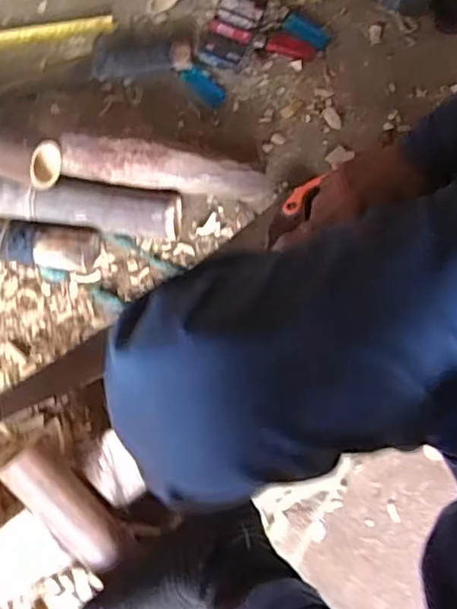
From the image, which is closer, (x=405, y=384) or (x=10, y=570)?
(x=405, y=384)

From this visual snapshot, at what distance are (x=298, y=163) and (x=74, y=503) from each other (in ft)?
1.521

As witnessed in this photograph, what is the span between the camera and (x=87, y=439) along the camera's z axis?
2.052ft

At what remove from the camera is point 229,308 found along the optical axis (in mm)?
309

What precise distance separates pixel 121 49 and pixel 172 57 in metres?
0.086

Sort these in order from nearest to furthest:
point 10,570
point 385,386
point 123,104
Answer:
point 385,386
point 10,570
point 123,104

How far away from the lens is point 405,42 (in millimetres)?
759

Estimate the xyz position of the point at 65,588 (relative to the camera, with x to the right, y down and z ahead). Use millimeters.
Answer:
(-172, 296, 649)

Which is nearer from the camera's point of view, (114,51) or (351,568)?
(351,568)

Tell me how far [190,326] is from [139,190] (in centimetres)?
43.3

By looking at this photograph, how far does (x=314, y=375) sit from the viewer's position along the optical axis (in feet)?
0.978

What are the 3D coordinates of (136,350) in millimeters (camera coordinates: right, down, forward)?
(-45, 22, 292)

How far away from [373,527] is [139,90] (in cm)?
59.4

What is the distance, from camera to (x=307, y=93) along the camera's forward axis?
750mm

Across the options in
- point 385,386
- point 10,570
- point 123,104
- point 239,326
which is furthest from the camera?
point 123,104

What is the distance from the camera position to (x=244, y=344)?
29.0 centimetres

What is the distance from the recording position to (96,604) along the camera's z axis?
1.904 ft

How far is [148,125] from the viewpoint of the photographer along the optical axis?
753 mm

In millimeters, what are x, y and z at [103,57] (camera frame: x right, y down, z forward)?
(-159, -317, 737)

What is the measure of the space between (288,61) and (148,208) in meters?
0.280

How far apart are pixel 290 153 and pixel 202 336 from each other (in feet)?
1.654

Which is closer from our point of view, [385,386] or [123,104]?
[385,386]

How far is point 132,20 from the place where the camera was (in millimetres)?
772
